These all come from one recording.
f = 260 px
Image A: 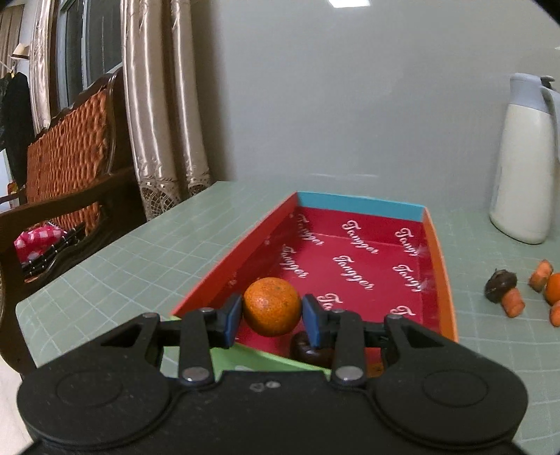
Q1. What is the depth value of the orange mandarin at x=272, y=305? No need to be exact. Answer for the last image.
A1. Roughly 132 mm.

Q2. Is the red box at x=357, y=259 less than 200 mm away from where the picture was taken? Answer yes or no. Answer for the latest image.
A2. no

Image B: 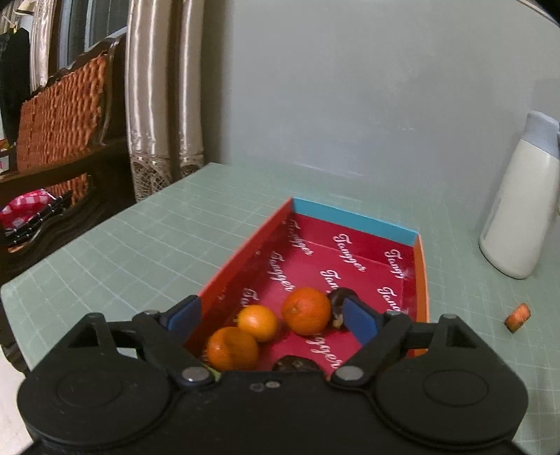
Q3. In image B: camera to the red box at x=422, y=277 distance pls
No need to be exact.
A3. Its depth is about 215 mm.

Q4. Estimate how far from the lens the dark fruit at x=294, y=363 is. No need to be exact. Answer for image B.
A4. About 173 mm.

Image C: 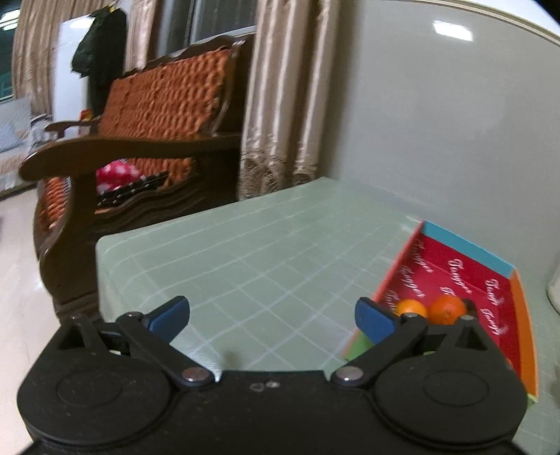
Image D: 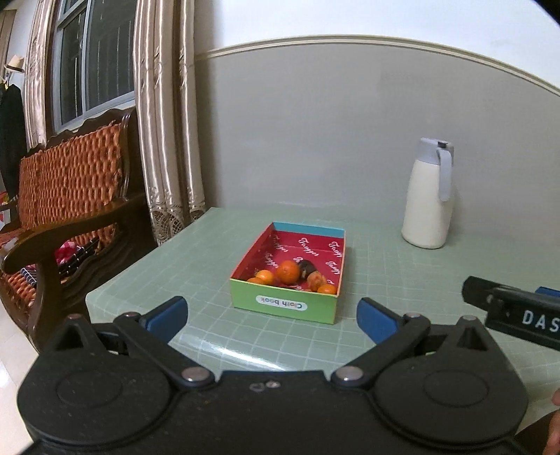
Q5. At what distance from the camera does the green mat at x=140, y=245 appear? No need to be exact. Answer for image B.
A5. Depth: 314 mm.

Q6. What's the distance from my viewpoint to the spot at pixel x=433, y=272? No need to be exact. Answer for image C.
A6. The depth is 313 mm.

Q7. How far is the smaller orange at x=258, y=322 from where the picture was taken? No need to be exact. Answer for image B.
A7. It's roughly 197 mm from the lens.

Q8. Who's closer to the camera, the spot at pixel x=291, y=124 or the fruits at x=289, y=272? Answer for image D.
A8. Looks like the fruits at x=289, y=272.

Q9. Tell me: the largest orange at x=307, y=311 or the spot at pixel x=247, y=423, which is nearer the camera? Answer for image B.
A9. The spot at pixel x=247, y=423 is closer.

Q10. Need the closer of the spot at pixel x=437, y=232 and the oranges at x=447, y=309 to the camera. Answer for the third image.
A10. The oranges at x=447, y=309, it seems.

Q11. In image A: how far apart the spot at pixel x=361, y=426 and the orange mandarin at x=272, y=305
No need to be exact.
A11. About 93 mm.

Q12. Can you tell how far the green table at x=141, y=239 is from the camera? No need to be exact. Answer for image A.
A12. The green table at x=141, y=239 sits about 374 mm away.

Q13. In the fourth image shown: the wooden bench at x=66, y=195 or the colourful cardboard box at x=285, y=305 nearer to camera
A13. I'd say the colourful cardboard box.

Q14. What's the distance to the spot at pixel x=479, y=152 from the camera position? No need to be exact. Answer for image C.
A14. Somewhere near 402 mm.

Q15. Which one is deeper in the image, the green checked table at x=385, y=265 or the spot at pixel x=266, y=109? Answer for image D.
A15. Looks like the spot at pixel x=266, y=109.

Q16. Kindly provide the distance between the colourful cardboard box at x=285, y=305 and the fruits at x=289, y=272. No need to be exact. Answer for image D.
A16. Best guess: 84 mm.

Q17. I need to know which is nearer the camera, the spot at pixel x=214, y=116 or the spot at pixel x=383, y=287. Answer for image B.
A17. The nearer one is the spot at pixel x=383, y=287.

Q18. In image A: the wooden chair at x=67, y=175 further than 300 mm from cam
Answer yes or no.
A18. yes

